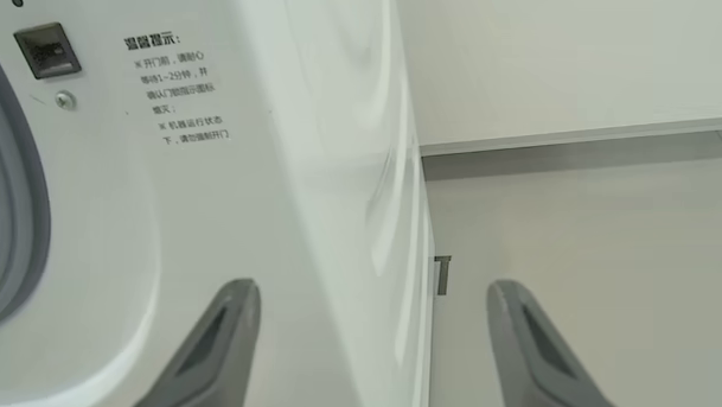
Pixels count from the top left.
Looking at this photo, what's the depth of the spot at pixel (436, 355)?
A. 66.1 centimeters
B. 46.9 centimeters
A
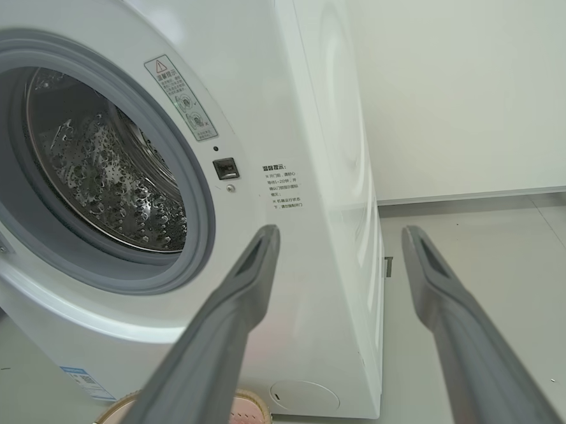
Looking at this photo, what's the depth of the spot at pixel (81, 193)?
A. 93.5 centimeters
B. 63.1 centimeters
B
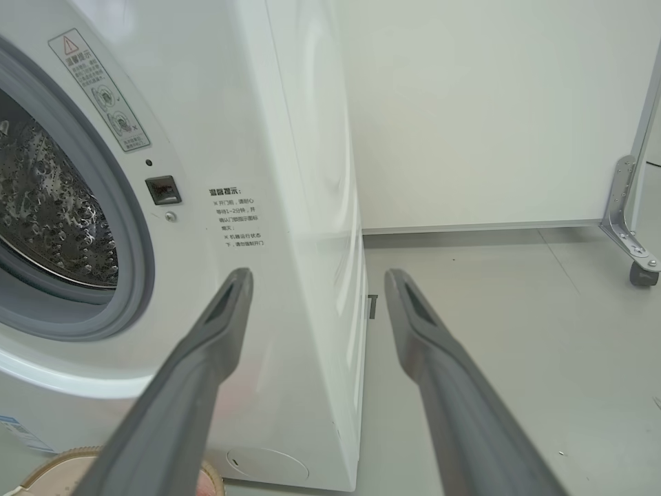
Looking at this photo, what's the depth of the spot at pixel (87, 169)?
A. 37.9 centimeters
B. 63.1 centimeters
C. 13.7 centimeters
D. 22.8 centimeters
D
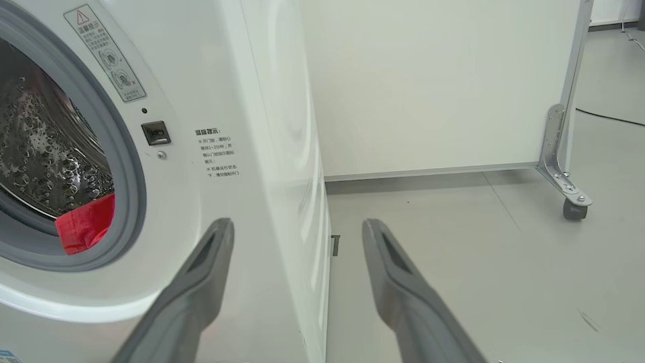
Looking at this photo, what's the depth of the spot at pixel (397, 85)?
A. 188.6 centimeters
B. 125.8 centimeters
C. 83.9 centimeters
C
